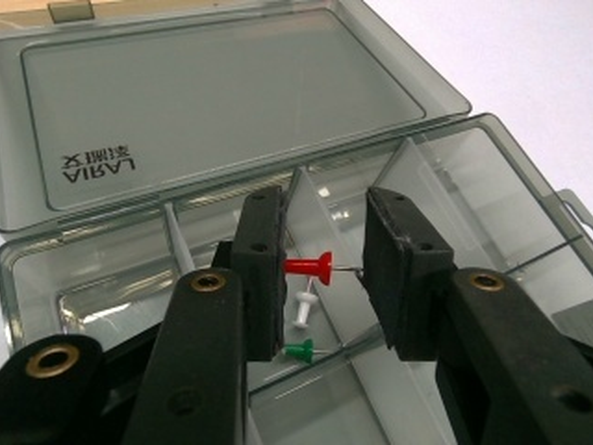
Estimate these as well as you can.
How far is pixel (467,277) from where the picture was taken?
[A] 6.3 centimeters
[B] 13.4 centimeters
A
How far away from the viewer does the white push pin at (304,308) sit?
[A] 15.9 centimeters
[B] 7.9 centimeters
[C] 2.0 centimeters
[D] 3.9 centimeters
A
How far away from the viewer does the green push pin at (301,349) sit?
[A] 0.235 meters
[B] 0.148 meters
B
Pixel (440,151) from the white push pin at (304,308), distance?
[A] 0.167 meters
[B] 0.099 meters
B
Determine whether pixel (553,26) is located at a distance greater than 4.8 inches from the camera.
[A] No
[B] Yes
B
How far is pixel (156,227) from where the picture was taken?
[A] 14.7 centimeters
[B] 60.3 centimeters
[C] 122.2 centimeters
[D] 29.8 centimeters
A
